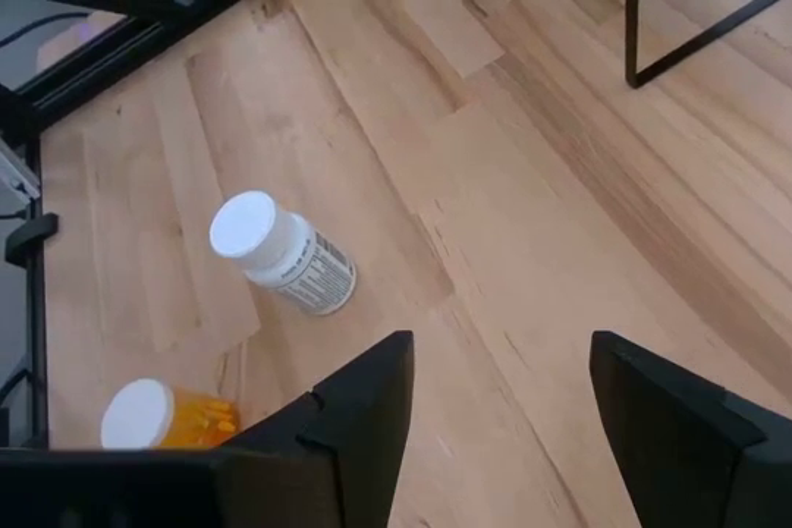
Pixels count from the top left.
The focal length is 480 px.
**Question:** Is it true or false that the white cap seen at (138,415) lies on the side of the white bottle seen at (263,236) opposite the right?
**Answer:** true

**Question:** Ranking the objects by how close they appear to the image's bottom edge, closest first, does the white cap seen at (138,415) rank above the white bottle seen at (263,236)?
**Answer:** yes

**Question:** Does moving the white cap seen at (138,415) to the image centre require decreasing its x-coordinate?
**Answer:** no

**Question:** To grab the white bottle seen at (263,236), should the gripper move toward the right or left side of the image?
**Answer:** left

